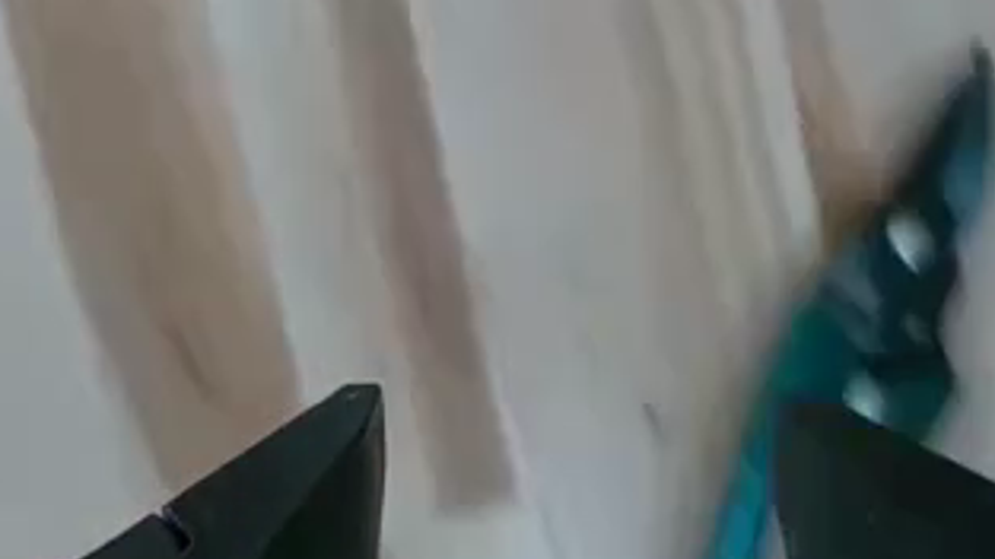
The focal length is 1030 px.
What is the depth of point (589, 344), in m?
0.250
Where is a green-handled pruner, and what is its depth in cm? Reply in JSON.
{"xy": [863, 360], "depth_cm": 24.5}
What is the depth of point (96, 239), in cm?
23.3
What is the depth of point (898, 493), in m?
0.080
